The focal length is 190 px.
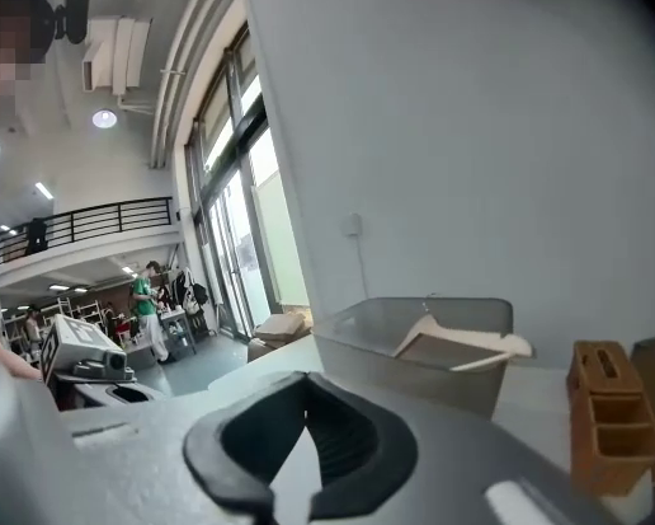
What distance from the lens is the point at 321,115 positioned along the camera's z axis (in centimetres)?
83.9

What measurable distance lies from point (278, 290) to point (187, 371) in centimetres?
197.0

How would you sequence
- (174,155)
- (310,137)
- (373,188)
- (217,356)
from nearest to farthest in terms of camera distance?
(373,188)
(310,137)
(217,356)
(174,155)

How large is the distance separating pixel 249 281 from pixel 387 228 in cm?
210.5

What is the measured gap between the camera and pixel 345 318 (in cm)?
50.2

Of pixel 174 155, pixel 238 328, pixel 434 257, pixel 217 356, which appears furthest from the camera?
pixel 174 155

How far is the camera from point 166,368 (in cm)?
221.9

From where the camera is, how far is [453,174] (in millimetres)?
563

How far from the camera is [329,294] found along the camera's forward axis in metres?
1.019

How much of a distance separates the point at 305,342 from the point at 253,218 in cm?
154.9

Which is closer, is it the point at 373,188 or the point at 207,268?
the point at 373,188

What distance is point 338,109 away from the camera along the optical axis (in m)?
0.777

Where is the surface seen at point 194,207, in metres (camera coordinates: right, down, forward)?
(-2.904, -1.266, 3.610)

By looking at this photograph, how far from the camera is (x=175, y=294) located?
343.7cm

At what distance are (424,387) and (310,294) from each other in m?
0.927

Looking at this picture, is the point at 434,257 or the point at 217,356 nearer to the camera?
the point at 434,257

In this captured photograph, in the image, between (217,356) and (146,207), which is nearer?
(217,356)

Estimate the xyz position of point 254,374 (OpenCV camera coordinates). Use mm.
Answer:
(-284, 444, 652)

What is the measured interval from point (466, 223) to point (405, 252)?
0.241 metres

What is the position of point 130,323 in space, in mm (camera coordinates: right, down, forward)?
(-3672, 1094, 2393)

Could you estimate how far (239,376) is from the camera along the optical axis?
631 millimetres

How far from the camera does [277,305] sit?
1998mm

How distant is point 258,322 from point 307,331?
1.651 meters
